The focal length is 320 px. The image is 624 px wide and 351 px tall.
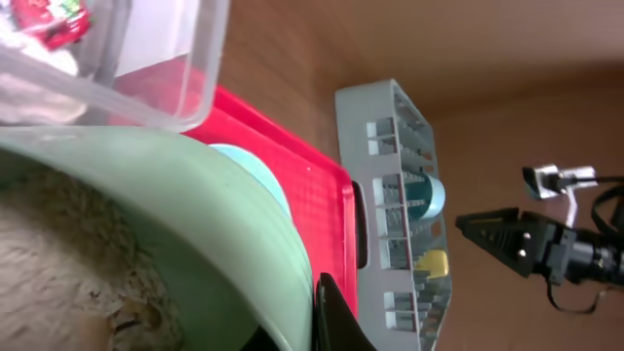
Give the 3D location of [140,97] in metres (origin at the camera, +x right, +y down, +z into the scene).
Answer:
(-0.091, -0.042, 0.167)

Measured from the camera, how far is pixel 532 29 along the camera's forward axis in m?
0.645

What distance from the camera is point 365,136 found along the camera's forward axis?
53.4 centimetres

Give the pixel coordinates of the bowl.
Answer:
(195, 224)

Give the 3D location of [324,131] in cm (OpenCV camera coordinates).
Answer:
(1.9, -7.3, 50.5)

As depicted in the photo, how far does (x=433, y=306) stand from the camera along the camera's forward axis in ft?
2.407

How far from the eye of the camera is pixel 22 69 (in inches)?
3.66

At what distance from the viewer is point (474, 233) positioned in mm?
371

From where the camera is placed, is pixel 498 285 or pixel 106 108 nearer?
pixel 106 108

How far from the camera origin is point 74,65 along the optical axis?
0.172 metres

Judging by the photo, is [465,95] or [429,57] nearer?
[429,57]

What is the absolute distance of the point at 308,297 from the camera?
0.075 m

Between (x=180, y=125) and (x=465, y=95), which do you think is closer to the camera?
(x=180, y=125)

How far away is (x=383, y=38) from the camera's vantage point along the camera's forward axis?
0.679 meters

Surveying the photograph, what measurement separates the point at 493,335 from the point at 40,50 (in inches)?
45.67

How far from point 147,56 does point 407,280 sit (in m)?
0.461

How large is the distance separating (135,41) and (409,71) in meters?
0.720

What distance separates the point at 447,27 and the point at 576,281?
1.704 ft
